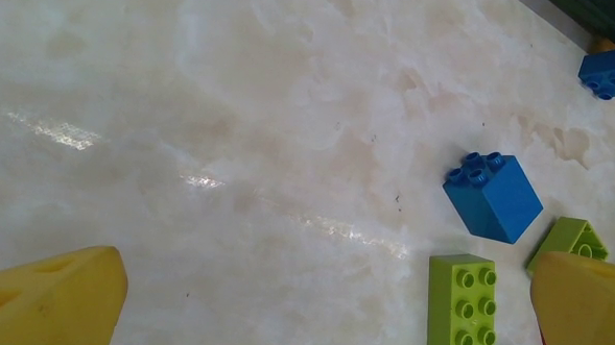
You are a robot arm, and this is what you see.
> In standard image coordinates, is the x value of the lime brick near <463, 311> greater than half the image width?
Yes.
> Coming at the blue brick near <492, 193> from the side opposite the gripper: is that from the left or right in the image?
Right.
